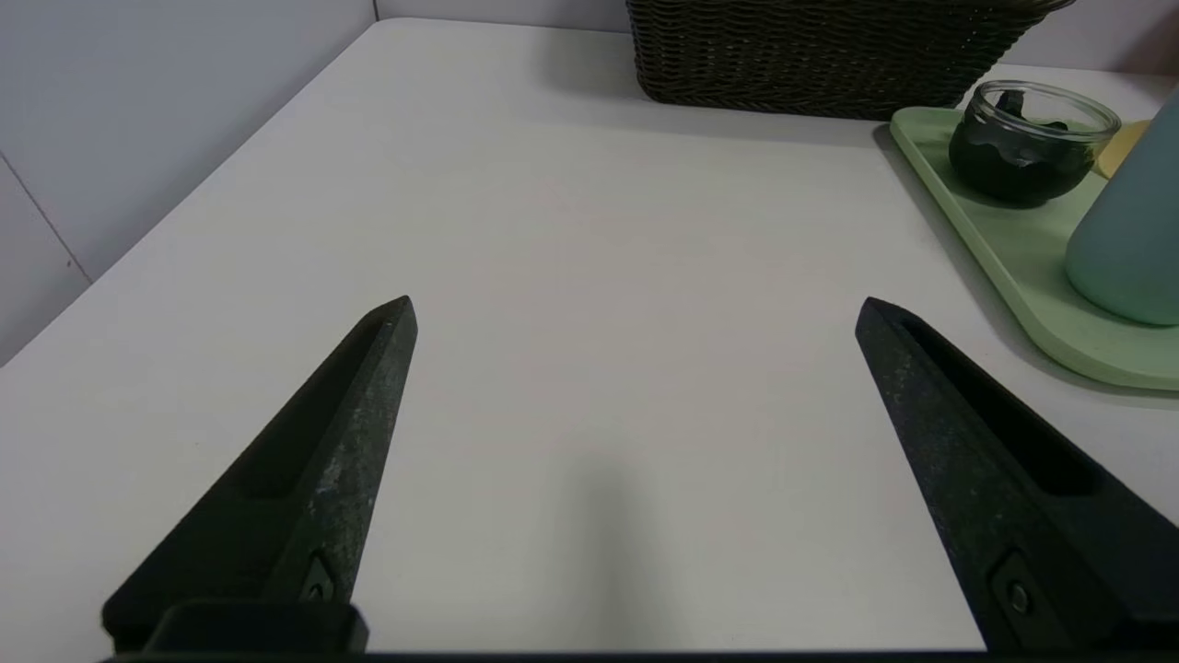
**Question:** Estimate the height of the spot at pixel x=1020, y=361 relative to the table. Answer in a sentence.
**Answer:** Its height is 0.0 centimetres.

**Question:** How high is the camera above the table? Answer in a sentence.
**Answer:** It's 18.4 centimetres up.

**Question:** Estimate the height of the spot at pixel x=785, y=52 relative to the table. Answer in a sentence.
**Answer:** It's 4.8 centimetres up.

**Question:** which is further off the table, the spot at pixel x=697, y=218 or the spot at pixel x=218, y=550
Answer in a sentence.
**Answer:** The spot at pixel x=218, y=550 is higher.

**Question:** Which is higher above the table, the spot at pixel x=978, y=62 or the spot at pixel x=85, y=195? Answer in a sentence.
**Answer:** The spot at pixel x=978, y=62 is higher.

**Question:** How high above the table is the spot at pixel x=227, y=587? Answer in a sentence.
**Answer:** Its height is 12.0 centimetres.

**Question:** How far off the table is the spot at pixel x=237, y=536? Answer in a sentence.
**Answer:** Its height is 11.9 centimetres.

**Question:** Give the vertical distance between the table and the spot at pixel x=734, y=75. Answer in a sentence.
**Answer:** It's 2.7 centimetres up.

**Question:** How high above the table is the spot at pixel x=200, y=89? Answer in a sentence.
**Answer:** It's 3.5 centimetres up.

